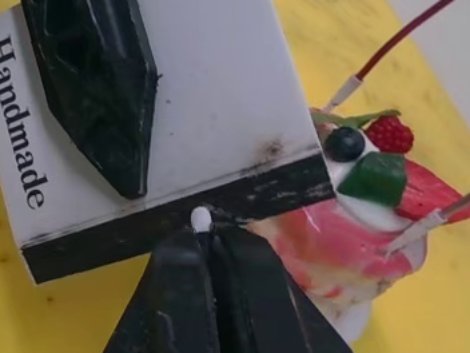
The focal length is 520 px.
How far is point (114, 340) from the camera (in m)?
0.071
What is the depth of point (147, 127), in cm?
12.6
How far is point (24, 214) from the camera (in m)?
0.140
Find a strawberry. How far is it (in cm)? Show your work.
Position in the image: (389, 134)
Edge pixels: (375, 120), (407, 152)
Apparent size = √((407 − 375)² + (152 − 120)²) = 45 px
True size ≈ 1.8 cm
Depth = focal length × true size ÷ apparent size = 520 × 1.8 ÷ 45 = 20.8 cm
